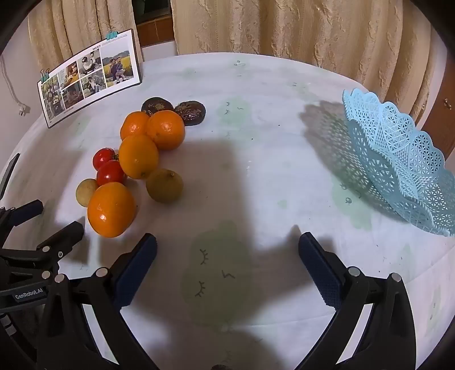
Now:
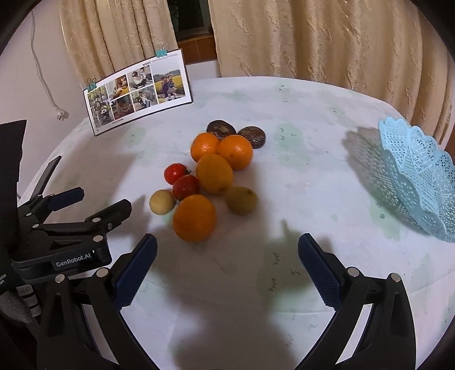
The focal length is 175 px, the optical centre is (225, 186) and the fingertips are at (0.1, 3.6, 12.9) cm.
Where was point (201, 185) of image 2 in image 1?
[123, 170]
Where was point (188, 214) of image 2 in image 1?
[98, 204]
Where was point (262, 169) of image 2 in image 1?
[196, 148]
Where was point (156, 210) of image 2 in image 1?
[81, 202]
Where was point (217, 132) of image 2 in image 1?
[150, 110]
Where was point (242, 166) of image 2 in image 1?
[172, 145]
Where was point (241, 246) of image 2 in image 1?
[163, 242]
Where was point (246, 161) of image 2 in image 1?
[176, 140]
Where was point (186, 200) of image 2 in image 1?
[100, 188]
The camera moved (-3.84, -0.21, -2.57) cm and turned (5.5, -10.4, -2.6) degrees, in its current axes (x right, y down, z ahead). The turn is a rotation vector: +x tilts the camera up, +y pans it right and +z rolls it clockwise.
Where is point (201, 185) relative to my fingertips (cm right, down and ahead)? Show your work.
Match in image 1: (123, 170)
Lens distortion: too large to triangulate
Depth ≈ 17.3 cm
Right of the camera = (x − centre x) × depth / focal length = (201 − 225) × 17.3 / 175 = -2.4 cm
Down from the camera = (y − centre y) × depth / focal length = (185 − 186) × 17.3 / 175 = -0.1 cm
Offset = (right, down, depth) − fingertips = (-2.4, -0.1, 17.3) − (0.1, 3.6, 12.9) = (-2.5, -3.7, 4.4) cm
If I closed now, would that point be between the fingertips? no
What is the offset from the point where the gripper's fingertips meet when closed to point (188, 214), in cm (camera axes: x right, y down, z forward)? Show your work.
Match in image 1: (98, 204)
Lens distortion: too large to triangulate
Depth ≈ 13.3 cm
Right of the camera = (x − centre x) × depth / focal length = (188 − 225) × 13.3 / 175 = -2.8 cm
Down from the camera = (y − centre y) × depth / focal length = (214 − 186) × 13.3 / 175 = 2.1 cm
Offset = (right, down, depth) − fingertips = (-2.8, 2.1, 13.3) − (0.1, 3.6, 12.9) = (-2.9, -1.5, 0.4) cm
If I closed now, would that point be between the fingertips? maybe
